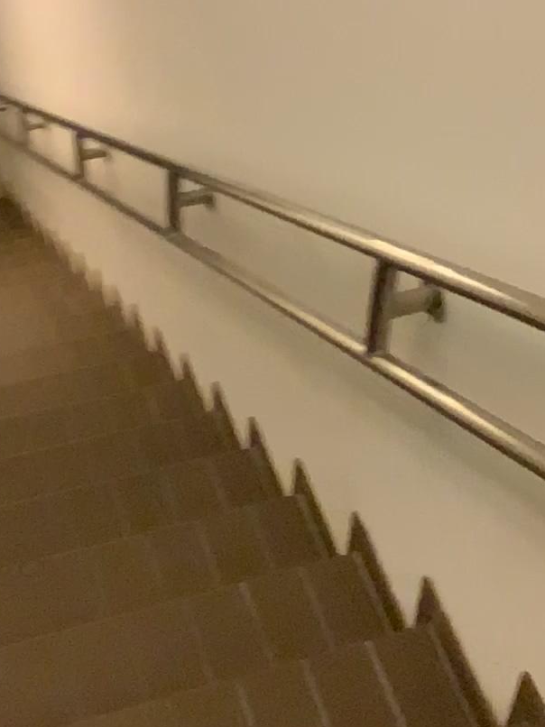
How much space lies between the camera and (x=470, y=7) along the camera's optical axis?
1.62 m

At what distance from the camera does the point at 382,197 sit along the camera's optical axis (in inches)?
80.2

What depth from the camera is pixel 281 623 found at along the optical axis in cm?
243

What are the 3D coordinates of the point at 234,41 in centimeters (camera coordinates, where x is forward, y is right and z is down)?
(258, -7, -58)

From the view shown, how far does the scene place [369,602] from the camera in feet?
7.89

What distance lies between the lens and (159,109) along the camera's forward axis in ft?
10.7

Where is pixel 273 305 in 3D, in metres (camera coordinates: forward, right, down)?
(2.62, 0.00, -0.11)

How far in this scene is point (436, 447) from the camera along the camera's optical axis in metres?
2.02

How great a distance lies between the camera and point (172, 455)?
10.8 ft

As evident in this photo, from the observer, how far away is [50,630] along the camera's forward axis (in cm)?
251

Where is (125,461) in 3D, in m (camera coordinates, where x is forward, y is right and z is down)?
(3.28, -0.33, 0.22)

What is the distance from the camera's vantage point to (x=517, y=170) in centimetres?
160
